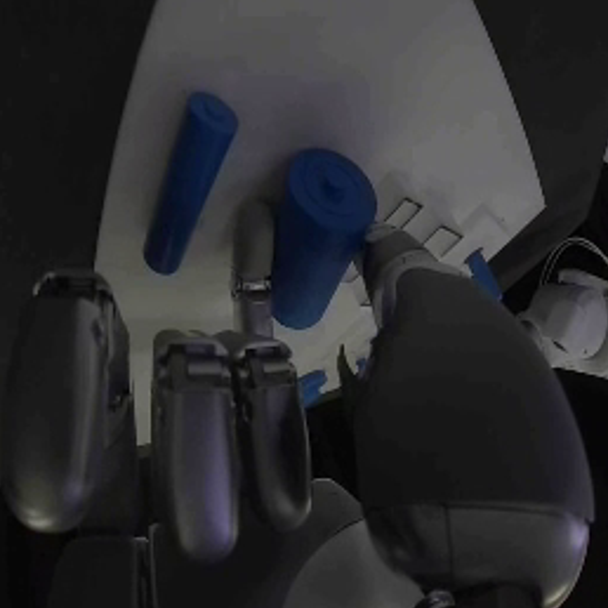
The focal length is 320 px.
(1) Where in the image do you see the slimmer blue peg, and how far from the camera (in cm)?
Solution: (x=187, y=175), 7.7cm
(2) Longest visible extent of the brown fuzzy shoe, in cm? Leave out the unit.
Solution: No brown fuzzy shoe visible.
